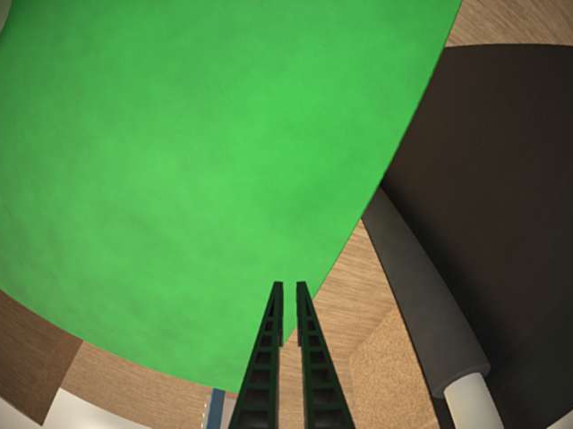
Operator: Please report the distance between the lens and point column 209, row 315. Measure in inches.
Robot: 8.3 inches
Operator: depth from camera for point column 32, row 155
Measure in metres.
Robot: 0.142 metres
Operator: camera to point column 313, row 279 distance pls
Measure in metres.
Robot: 0.188 metres
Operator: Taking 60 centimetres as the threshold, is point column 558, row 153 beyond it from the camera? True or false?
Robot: false
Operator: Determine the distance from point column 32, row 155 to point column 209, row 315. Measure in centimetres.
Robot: 19.5 centimetres
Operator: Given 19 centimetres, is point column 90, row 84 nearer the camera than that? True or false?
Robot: true
